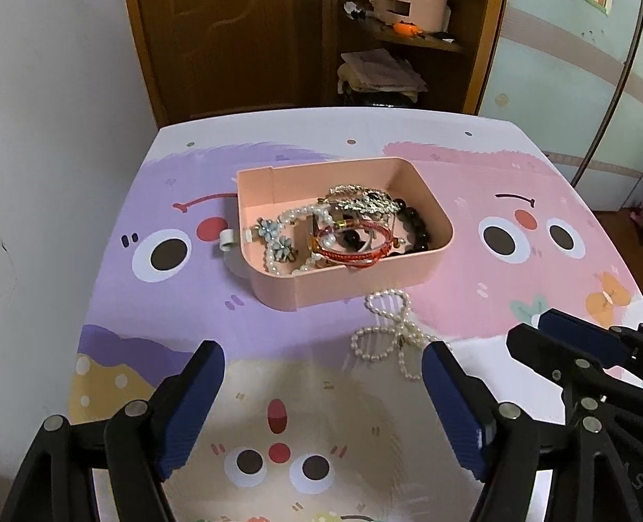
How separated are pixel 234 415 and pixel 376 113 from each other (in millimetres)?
460

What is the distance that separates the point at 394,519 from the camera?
15.2 centimetres

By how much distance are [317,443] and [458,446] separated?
0.139 m

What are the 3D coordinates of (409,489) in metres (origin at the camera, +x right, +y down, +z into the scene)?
(0.060, 0.154, 0.165)

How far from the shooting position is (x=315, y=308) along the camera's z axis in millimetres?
251

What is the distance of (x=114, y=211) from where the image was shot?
0.991 metres

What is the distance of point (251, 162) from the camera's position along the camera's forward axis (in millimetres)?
371

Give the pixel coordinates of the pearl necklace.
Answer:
(390, 335)

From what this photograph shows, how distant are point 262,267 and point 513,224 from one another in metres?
0.285

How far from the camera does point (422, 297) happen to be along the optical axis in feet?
0.850

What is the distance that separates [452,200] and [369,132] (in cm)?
16.4

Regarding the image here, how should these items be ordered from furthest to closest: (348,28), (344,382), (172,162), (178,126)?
(348,28)
(178,126)
(172,162)
(344,382)

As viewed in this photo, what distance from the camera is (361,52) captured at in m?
1.165

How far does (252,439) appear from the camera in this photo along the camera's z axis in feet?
0.612

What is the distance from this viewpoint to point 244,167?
36.5cm

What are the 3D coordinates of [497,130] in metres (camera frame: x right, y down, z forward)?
(0.317, -0.235, 0.467)

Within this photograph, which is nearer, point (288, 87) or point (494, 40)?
point (494, 40)

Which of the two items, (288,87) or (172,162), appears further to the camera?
(288,87)

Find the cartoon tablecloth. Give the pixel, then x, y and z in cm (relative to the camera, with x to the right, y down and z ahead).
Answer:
[270, 337], at (-3.9, 5.9, 23.5)
